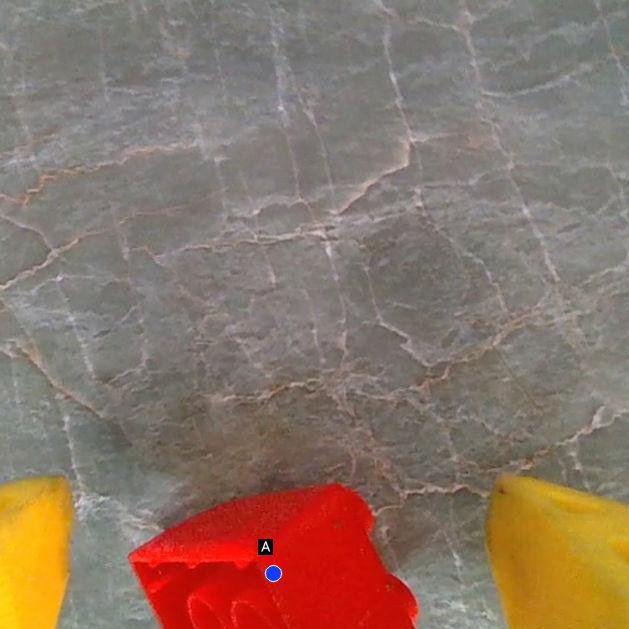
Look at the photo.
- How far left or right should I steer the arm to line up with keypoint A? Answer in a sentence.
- Taken left-right from the claw, keypoint A is located 0.1cm to the left.
